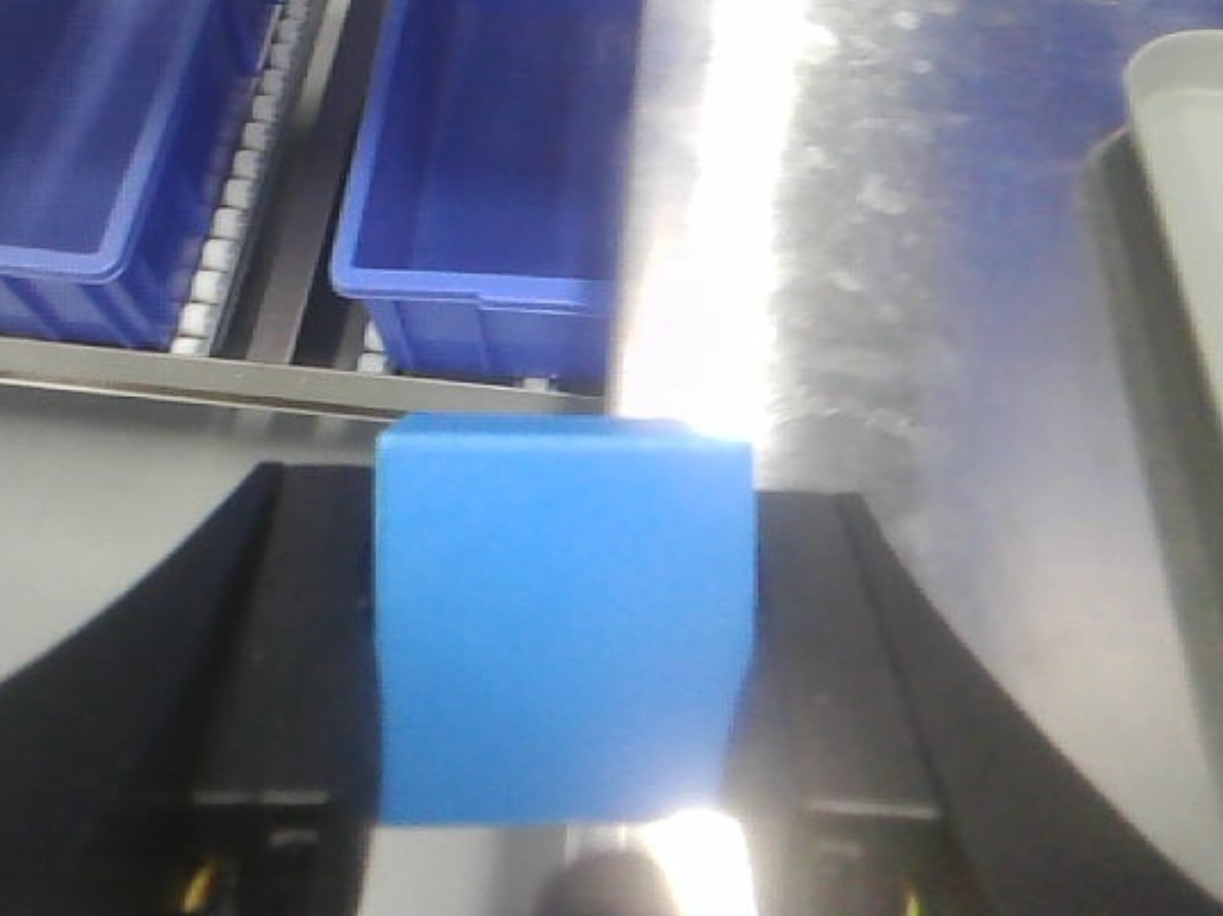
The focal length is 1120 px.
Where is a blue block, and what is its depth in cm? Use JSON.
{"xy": [561, 618], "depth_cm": 10.0}
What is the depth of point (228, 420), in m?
1.119
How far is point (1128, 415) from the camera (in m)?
0.287
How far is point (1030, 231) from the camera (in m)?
0.314
